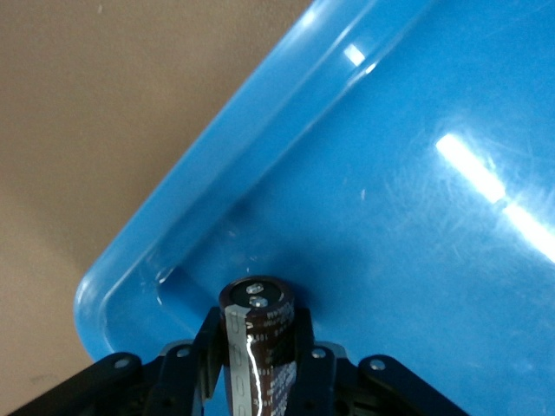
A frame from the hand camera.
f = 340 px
How far into the scene is the electrolytic capacitor at [257, 333], counting from the camera? Report lengths in inches. Roughly is fine. -> 5in
Say how far point [374, 178] is from the electrolytic capacitor at [257, 333]. Report lengths in inches. Roughly is fine. -> 3in
What's the distance between point [455, 214] and point [153, 17]? Report lengths in inches. Roughly is fine. -> 6in
Tell me the distance from the camera to point [525, 45]. Report lengths in inches. Roughly is fine. -> 4in
Say the depth of point [538, 318]. Report lengths in inches. Roughly is fine. -> 6in
Do you think point [286, 193] or point [452, 69] is closer to the camera? -> point [452, 69]
Calculate the distance from point [525, 45] to point [286, 193]. Report lengths in inches. Roughly is fine. -> 4in
